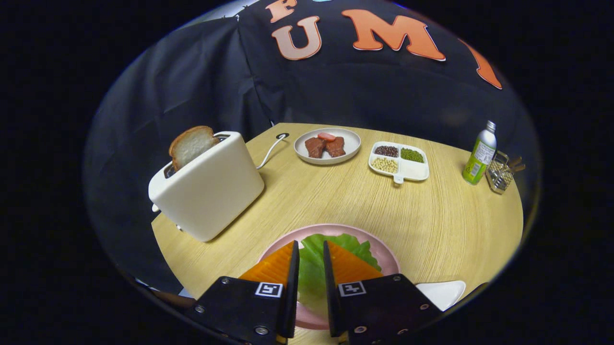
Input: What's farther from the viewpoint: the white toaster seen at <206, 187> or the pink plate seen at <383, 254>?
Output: the white toaster
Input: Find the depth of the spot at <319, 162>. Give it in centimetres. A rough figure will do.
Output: 40 cm
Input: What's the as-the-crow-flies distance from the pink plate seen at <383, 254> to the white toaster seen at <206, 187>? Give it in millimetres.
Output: 299 mm
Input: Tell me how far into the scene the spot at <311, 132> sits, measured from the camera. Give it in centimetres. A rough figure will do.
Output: 53 cm
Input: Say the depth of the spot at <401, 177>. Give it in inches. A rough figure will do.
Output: 12 in
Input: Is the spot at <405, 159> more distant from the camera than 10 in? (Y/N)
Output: Y
